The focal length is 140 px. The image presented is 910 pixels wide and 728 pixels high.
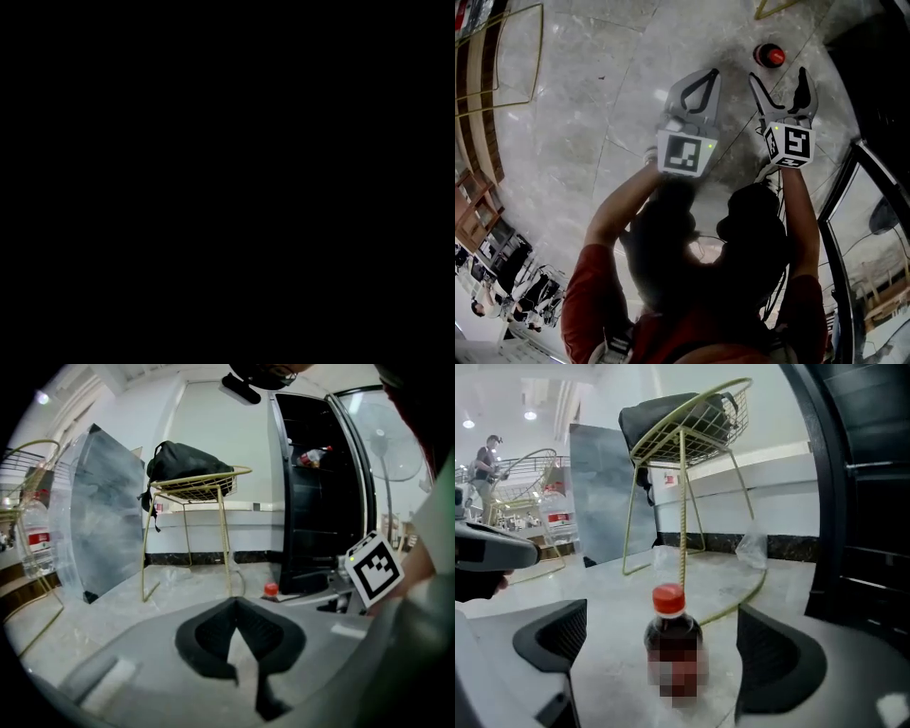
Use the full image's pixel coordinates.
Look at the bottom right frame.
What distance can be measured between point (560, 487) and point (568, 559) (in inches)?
25.44

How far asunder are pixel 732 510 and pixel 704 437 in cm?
37.4

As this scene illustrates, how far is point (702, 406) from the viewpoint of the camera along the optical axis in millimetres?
264

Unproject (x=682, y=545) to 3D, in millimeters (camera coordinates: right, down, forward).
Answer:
(-1, -1, 274)

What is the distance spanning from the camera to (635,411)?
31.6cm

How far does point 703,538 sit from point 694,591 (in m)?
0.42

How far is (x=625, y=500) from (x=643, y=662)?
0.80m

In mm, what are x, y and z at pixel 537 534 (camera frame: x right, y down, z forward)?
(-1403, -92, 970)

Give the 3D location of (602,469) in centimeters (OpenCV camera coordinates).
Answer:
(-43.8, -42.8, 65.0)

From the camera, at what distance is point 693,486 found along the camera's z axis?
29.37 inches

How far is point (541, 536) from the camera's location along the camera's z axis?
1.00 m

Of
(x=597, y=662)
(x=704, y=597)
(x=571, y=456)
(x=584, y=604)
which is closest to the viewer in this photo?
(x=584, y=604)

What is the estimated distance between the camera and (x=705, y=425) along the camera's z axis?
0.31 meters

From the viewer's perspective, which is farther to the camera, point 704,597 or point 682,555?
point 704,597

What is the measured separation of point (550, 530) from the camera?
838 millimetres

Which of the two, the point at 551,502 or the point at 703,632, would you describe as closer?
the point at 703,632

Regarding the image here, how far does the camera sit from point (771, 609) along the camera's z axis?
11.70 inches

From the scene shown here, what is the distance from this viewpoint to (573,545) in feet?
3.24

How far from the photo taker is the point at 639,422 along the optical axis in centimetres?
31.2

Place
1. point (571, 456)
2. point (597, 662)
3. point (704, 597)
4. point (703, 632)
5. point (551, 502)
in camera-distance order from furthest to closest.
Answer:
1. point (551, 502)
2. point (571, 456)
3. point (704, 597)
4. point (703, 632)
5. point (597, 662)

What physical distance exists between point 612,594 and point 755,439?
3.229ft

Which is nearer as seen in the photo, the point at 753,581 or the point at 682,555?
the point at 682,555

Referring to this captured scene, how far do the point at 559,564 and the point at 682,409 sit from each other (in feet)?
3.38
